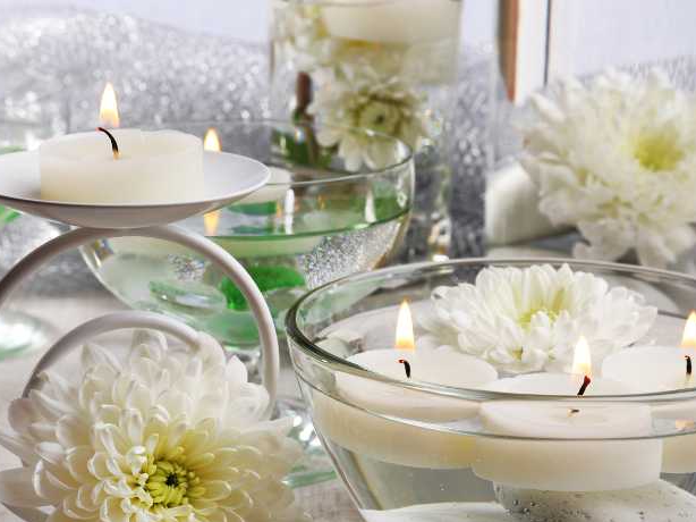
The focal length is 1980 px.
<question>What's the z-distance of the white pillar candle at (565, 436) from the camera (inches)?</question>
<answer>~18.4 in</answer>
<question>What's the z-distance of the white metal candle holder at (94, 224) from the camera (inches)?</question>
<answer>~18.9 in</answer>
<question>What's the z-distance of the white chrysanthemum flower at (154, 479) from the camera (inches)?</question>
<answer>~19.7 in</answer>
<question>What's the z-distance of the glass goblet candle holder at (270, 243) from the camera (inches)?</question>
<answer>~23.2 in</answer>
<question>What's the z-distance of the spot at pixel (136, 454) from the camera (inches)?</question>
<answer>~19.4 in</answer>
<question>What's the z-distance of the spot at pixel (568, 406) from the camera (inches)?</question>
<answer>~18.2 in</answer>
